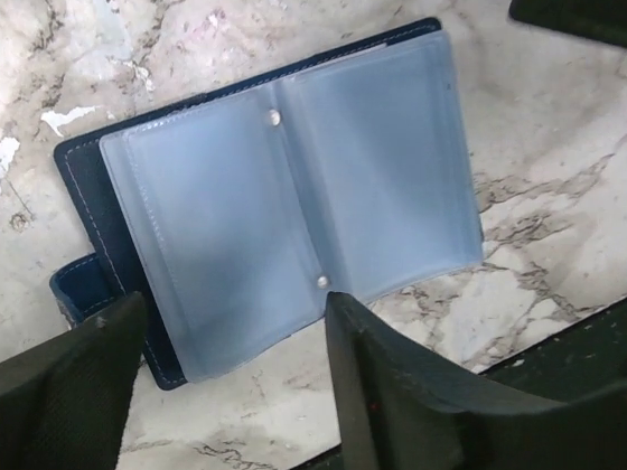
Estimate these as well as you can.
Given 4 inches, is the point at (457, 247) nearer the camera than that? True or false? False.
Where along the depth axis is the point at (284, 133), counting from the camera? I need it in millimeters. Depth: 187 millimeters.
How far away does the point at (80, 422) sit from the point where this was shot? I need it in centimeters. I'd say 8.5 centimeters.
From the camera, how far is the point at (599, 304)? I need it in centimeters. It's 28.0 centimeters away.
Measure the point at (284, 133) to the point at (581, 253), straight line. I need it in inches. Somewhere around 7.0 inches.
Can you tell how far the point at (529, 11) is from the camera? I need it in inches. The camera is 4.7 inches from the point at (529, 11).
